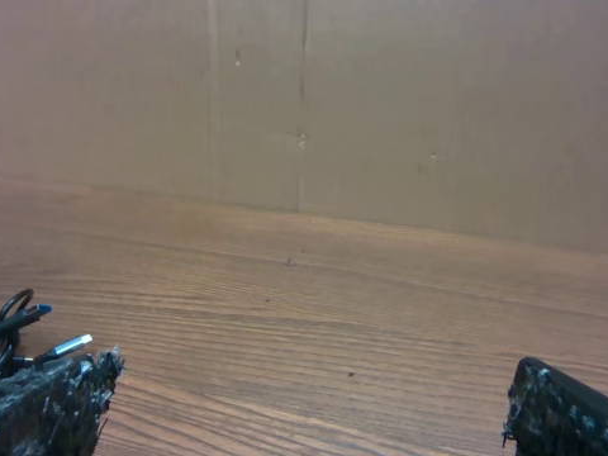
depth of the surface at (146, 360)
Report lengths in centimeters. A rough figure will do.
Around 36 centimeters
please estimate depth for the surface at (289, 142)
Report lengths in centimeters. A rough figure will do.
Around 62 centimeters
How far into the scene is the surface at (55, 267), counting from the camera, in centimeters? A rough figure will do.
Around 49 centimeters
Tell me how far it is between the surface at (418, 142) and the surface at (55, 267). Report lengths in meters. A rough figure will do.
Around 0.49 meters
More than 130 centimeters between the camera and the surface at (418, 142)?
No
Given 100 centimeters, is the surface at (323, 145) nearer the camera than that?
Yes
